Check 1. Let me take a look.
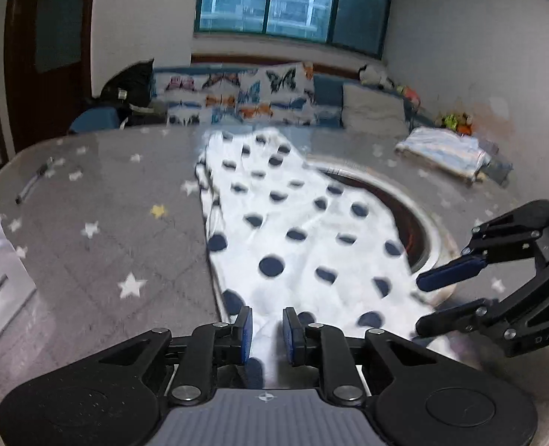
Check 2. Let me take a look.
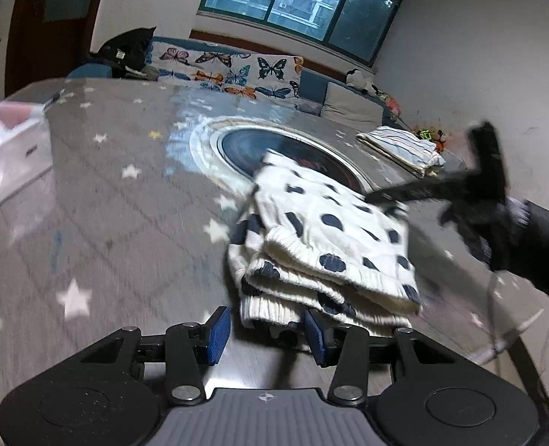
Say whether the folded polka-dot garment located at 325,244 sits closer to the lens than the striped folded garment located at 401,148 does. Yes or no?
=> Yes.
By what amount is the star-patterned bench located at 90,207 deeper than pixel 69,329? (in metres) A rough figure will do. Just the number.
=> 0.08
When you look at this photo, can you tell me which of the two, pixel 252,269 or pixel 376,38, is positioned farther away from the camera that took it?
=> pixel 376,38
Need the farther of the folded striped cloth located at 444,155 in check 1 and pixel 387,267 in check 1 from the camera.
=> folded striped cloth located at 444,155 in check 1
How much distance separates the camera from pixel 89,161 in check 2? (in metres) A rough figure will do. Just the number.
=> 0.25
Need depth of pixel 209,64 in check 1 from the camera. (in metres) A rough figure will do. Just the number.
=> 1.76
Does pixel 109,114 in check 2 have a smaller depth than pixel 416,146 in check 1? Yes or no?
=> Yes.
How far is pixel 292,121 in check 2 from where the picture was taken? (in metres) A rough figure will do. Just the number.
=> 0.59
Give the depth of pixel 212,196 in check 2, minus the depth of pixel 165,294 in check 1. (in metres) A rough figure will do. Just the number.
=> 0.08
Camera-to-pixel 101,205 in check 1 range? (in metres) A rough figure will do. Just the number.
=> 0.28
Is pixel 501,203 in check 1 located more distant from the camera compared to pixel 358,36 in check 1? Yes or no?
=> No.
